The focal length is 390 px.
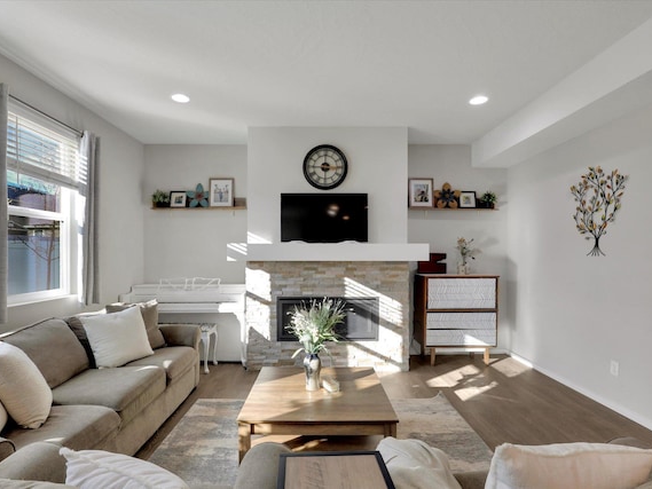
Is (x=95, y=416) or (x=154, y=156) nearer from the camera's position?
(x=95, y=416)

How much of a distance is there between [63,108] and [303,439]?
3.39 m

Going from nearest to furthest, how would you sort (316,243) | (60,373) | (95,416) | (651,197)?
1. (95,416)
2. (60,373)
3. (651,197)
4. (316,243)

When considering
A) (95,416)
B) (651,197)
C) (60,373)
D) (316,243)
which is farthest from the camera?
(316,243)

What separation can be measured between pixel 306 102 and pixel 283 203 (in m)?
1.16

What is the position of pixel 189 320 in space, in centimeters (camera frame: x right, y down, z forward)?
(-165, 91, 468)

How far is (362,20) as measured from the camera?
7.58ft

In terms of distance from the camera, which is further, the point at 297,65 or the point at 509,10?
the point at 297,65

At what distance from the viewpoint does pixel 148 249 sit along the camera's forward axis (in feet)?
16.3

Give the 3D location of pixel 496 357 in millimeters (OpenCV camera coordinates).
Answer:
(2095, 1394, 4847)

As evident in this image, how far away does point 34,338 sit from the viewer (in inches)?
96.8

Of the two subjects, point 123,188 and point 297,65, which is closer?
point 297,65

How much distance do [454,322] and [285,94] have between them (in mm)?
3103

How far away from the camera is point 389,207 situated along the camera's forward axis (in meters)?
4.40

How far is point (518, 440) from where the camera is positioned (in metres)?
2.74

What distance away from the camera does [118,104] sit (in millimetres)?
3655

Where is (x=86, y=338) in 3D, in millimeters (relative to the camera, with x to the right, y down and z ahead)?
(-1809, 709, 2914)

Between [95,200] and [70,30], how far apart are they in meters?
1.73

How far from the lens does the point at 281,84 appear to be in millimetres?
3216

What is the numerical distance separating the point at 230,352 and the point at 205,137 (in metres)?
2.61

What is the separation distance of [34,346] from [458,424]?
296 cm

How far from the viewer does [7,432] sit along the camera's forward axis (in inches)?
72.2

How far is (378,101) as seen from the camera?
3.60 m
